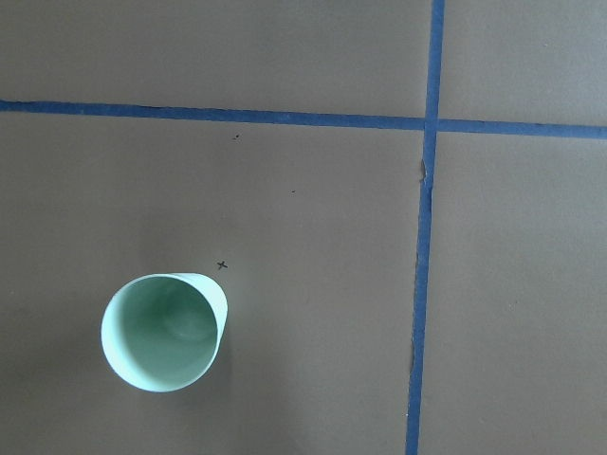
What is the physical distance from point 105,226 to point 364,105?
23.5 cm

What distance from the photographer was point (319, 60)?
0.36m

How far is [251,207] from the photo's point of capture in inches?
14.20

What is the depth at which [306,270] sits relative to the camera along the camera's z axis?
1.185 ft

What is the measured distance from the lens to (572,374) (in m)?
0.36

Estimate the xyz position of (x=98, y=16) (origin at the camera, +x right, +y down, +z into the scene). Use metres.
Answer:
(-0.169, -0.172, 0.359)

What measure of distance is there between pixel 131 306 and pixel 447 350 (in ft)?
0.82

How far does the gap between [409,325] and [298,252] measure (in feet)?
0.36

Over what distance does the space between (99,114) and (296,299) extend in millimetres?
222

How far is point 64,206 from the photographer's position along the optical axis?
36.2cm

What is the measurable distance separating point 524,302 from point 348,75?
0.24 meters

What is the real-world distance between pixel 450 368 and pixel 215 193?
9.48 inches

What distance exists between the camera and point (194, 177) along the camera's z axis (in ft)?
1.18

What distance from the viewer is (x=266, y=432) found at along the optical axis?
0.36 metres

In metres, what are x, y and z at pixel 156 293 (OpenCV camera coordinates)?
(-0.116, 0.053, 0.342)

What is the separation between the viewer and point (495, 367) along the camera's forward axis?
0.36m

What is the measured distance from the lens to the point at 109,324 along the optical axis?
286 millimetres

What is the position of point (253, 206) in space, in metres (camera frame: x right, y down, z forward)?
(-0.042, -0.016, 0.361)
